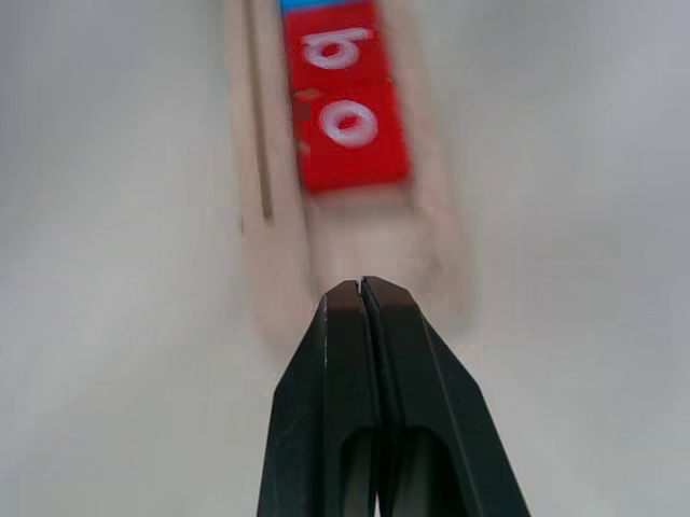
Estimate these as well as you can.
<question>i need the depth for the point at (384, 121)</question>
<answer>4.9 inches</answer>
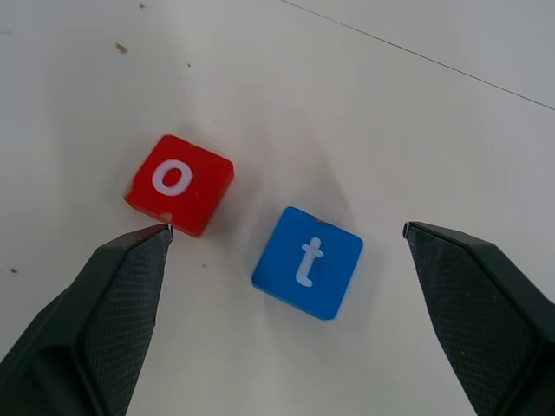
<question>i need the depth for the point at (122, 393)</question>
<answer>2.7 inches</answer>
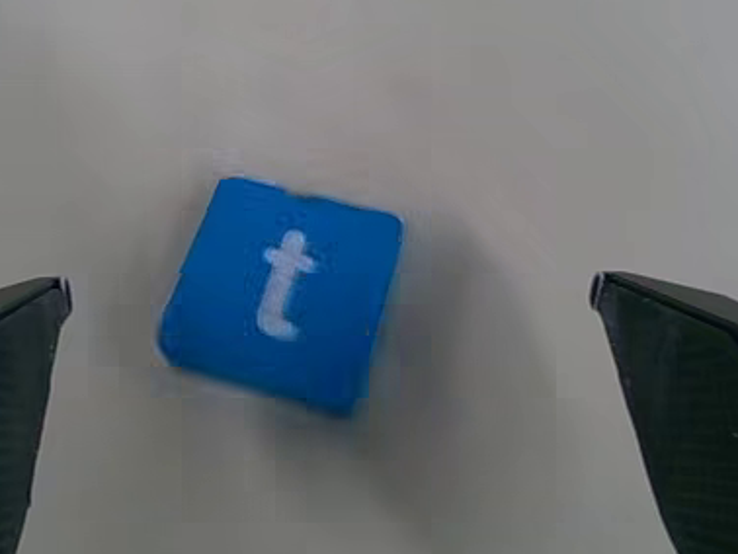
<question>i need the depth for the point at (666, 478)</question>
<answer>3.5 inches</answer>
